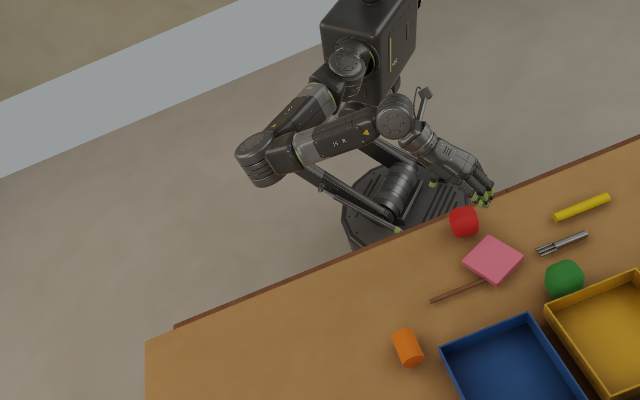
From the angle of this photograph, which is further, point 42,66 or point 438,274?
point 42,66

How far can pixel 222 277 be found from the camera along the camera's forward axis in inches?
88.23

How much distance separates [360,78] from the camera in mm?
1149

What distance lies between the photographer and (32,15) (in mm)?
3896

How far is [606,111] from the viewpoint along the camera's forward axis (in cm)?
222.6

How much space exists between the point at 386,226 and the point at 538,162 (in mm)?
881

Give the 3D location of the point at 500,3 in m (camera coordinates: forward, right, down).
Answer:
(3.044, 1.151, -1.253)

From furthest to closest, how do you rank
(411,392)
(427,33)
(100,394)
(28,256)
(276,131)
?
(427,33) → (28,256) → (100,394) → (276,131) → (411,392)

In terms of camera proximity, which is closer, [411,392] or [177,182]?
[411,392]

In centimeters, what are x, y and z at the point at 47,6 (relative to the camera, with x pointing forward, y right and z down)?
(388.1, -221.4, -157.2)

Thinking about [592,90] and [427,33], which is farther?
[427,33]

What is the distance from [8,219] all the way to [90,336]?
1.33 meters

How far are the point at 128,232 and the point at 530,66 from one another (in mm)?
2373

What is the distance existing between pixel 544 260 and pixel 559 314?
0.404ft

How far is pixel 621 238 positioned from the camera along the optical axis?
96.2cm

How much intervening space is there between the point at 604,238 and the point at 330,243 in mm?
1333

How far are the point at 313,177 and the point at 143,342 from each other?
3.617 feet

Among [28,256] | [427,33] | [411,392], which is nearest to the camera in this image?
[411,392]

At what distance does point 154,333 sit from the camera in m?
2.14

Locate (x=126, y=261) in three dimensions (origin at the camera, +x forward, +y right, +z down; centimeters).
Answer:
(249.6, -101.1, 32.1)

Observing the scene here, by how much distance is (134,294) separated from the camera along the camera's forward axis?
2330 mm

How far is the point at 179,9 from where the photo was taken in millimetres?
4163

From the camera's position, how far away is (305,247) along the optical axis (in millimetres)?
2215
